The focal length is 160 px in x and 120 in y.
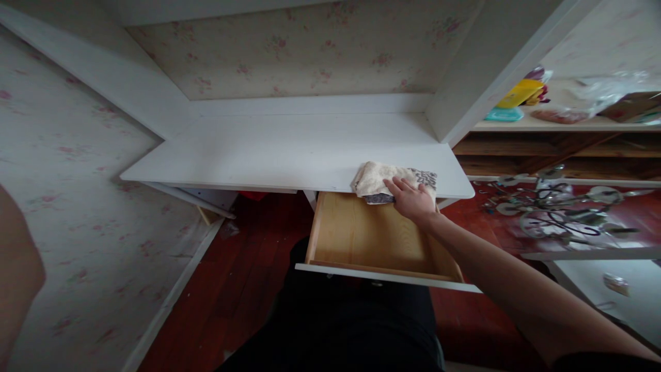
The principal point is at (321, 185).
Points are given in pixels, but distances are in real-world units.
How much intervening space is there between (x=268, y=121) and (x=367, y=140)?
19.12 inches

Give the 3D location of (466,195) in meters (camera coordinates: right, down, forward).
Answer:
(0.407, 0.038, 0.450)

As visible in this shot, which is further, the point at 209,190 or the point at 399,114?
the point at 209,190

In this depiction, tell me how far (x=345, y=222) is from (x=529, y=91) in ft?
4.078

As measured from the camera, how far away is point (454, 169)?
50.6 centimetres

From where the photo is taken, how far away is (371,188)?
423mm

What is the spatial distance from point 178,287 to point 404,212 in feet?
5.100

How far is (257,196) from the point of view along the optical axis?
52.94 inches

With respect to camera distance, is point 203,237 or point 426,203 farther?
point 203,237

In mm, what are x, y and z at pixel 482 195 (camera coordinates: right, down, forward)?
(1298, 104, 1287)

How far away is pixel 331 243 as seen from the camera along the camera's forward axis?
54.2cm

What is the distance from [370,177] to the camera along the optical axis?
44.5 cm

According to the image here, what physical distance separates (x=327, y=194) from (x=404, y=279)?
412mm

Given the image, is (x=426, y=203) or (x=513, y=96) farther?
(x=513, y=96)

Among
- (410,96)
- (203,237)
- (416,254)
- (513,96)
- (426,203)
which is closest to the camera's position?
(426,203)

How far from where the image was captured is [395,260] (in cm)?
49.4

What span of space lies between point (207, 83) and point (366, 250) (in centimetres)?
114.0

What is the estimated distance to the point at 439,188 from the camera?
1.595 ft

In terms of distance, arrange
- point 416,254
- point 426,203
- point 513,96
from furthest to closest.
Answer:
point 513,96 > point 416,254 > point 426,203

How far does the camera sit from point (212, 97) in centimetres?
79.4

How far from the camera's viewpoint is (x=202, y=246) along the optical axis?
3.967 feet

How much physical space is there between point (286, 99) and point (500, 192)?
1.810 metres

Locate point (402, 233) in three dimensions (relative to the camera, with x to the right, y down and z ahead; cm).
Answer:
(27.5, 21.8, 54.3)
